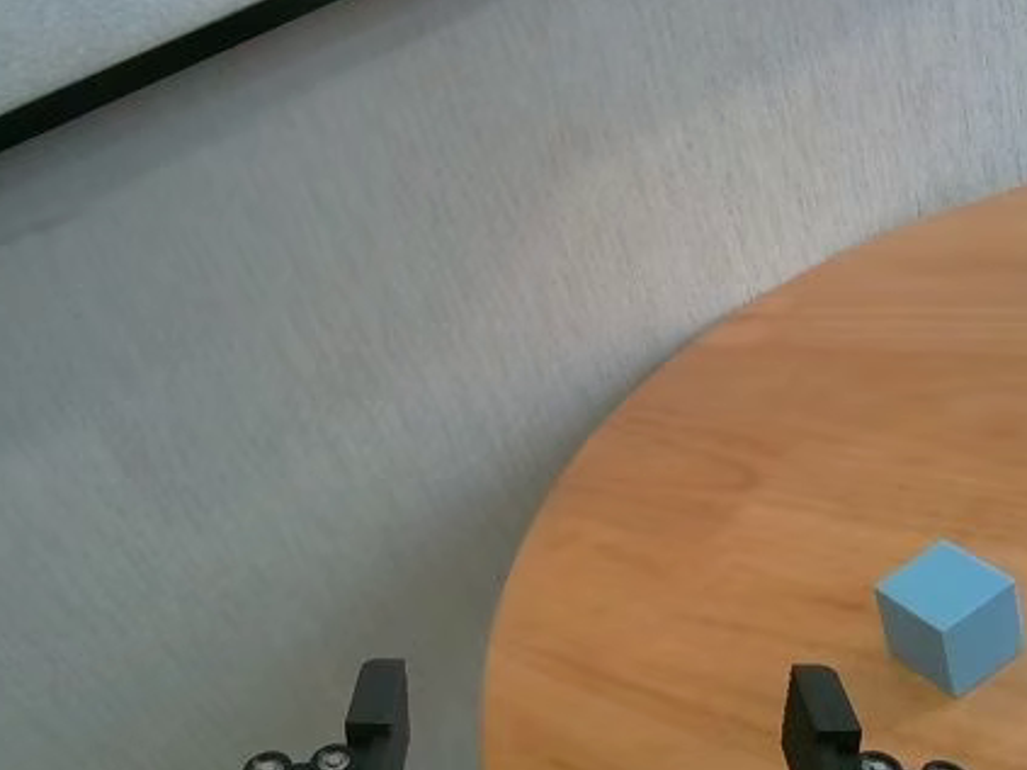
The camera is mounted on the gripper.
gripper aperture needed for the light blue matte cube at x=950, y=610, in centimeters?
4.3 centimeters
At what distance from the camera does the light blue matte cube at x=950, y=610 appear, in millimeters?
284 millimeters
